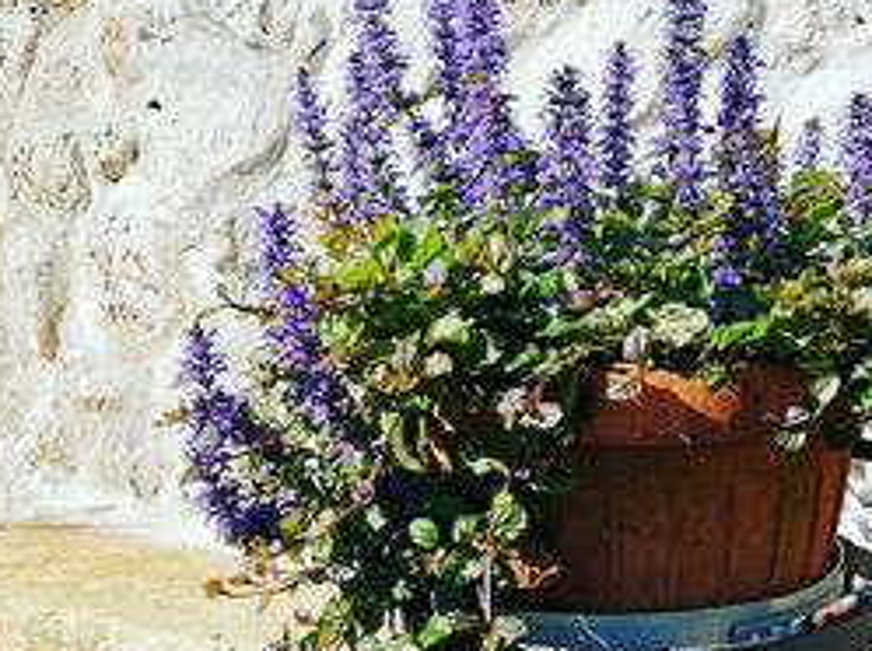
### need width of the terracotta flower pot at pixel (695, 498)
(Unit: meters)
0.266

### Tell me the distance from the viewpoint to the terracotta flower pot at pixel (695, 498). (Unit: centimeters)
205.0

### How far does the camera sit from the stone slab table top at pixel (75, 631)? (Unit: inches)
105.5

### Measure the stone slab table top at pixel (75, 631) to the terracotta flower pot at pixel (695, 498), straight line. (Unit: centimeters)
90.7

